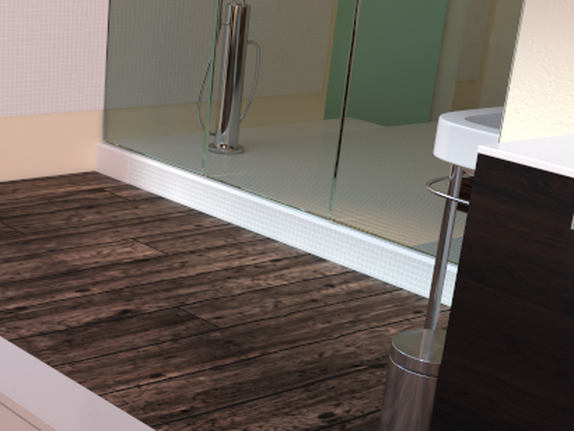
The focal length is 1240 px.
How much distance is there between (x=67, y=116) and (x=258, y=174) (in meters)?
0.99

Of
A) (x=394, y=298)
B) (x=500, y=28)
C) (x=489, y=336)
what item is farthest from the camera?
(x=394, y=298)

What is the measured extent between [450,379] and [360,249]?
2.08 metres

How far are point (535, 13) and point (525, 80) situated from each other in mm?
119

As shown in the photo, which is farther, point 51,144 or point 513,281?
point 51,144

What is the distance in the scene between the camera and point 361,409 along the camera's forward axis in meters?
3.04

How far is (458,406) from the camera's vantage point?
2.04 meters

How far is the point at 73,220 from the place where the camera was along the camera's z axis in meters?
4.45

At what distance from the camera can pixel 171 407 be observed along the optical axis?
9.66 feet

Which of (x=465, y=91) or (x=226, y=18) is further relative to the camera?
(x=226, y=18)

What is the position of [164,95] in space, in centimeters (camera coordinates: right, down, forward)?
(-47, -46, 482)

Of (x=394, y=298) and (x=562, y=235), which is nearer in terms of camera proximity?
(x=562, y=235)

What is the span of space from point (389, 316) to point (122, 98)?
5.90 ft

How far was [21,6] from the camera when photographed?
4.75 metres

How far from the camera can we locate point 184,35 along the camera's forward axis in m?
4.69

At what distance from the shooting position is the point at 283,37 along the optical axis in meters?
4.30

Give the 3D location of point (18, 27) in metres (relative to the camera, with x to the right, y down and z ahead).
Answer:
(-1.03, -0.72, 4.76)

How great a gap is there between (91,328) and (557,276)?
1825mm

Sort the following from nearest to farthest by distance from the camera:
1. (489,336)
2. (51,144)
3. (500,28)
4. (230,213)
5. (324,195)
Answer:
(489,336) < (500,28) < (324,195) < (230,213) < (51,144)

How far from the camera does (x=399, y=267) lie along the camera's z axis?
400 cm

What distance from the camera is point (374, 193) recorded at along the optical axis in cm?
408

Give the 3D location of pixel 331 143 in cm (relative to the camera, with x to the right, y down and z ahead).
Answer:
(14, -24, 419)

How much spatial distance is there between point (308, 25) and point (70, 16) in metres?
1.17
